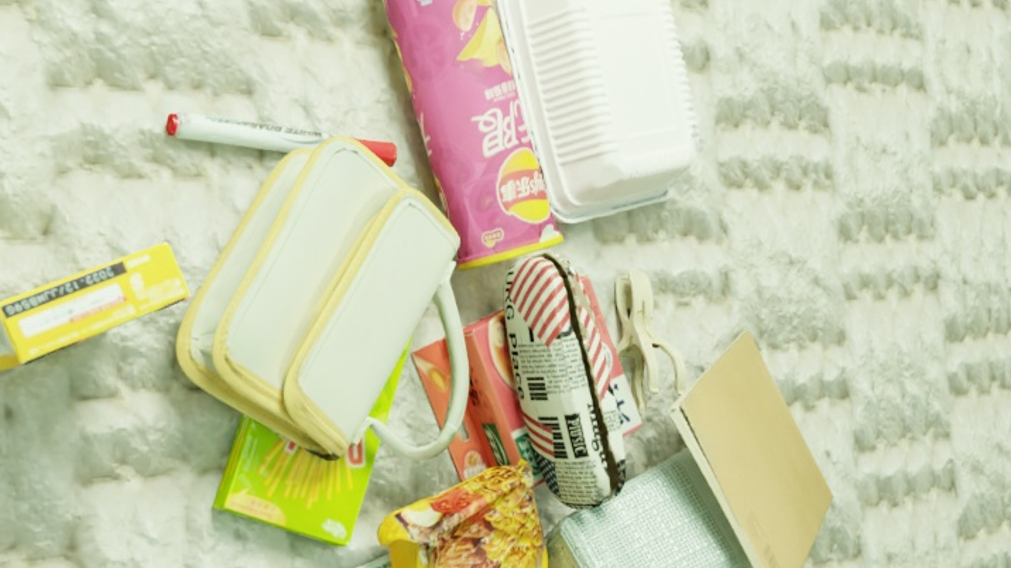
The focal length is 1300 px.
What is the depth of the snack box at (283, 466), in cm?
79.1
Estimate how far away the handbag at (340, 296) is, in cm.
76.6
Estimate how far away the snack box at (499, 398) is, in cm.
86.5
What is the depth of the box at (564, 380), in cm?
81.6
